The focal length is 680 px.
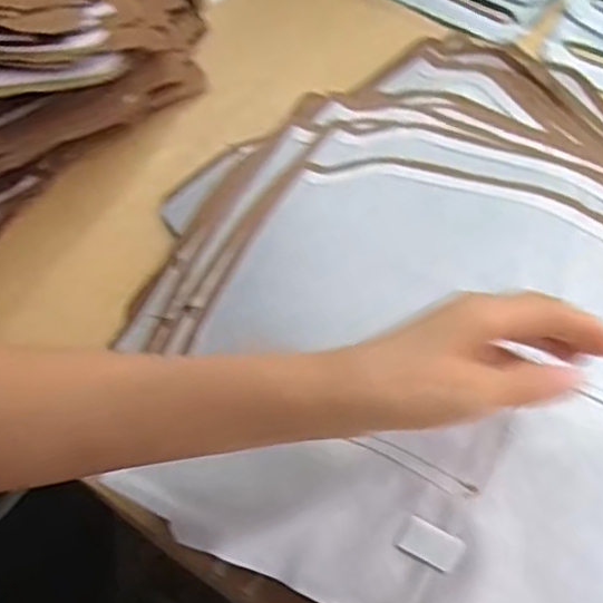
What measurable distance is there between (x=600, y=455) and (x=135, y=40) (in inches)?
20.39

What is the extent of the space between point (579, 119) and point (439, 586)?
1.397 ft

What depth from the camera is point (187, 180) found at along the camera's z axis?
23.57 inches

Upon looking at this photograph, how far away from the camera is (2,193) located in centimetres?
60.3

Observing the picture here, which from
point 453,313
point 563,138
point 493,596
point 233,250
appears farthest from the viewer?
point 563,138

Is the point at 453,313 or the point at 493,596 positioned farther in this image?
the point at 493,596

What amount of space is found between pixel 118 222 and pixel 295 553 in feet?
1.161

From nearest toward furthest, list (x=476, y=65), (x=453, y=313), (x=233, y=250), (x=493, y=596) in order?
1. (x=453, y=313)
2. (x=493, y=596)
3. (x=233, y=250)
4. (x=476, y=65)

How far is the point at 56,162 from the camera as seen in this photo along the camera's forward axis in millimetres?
621

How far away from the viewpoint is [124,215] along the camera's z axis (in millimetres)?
605

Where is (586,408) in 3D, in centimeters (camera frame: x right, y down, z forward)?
(16.8, 6.3, 37.7)

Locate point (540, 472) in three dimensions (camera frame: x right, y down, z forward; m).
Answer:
(0.135, 0.096, 0.362)

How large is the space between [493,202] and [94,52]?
0.355 m

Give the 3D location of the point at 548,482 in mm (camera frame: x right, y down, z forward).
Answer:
(141, 102, 361)

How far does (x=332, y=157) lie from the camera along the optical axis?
534mm

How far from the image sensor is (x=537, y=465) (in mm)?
362

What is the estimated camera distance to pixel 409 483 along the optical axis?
0.350 m

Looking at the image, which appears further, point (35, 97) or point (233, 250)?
point (35, 97)

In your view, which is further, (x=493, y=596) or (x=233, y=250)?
(x=233, y=250)

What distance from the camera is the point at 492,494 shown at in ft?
1.157

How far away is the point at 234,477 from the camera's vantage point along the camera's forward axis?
1.235 ft

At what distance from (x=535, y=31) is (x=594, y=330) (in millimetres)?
470

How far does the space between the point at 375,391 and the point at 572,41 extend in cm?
54.3
